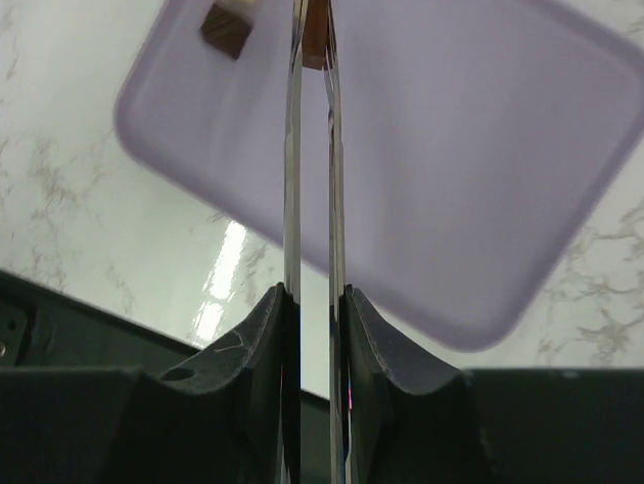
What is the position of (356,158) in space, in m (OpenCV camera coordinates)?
(0.023, -0.056, 0.269)

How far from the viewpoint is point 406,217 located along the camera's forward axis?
0.270 metres

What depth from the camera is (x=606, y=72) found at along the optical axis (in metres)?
0.252

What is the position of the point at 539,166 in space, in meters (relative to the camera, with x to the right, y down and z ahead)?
(0.142, -0.049, 0.260)

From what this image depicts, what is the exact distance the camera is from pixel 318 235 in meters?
0.276

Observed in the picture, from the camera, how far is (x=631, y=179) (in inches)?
10.21

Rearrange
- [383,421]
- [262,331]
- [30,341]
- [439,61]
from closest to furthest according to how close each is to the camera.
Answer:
[383,421]
[262,331]
[439,61]
[30,341]

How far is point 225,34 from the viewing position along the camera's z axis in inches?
10.10

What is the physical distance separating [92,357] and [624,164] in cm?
39.3

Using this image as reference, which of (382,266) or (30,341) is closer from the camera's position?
(382,266)

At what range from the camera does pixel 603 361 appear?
0.891 ft

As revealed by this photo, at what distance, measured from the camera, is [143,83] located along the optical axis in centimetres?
27.5

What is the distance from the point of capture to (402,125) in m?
0.265

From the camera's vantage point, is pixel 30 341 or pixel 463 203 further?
pixel 30 341

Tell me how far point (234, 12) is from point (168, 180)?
0.392 feet

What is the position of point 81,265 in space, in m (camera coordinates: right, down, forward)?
(-0.180, 0.018, 0.295)

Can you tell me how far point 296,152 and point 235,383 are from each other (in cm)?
22.6

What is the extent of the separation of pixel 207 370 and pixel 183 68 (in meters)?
0.255

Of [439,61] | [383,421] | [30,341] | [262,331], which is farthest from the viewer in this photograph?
[30,341]

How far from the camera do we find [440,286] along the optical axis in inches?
10.74

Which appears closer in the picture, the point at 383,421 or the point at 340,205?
the point at 383,421

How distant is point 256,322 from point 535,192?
0.746 ft

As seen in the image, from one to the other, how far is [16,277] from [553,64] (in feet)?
1.340
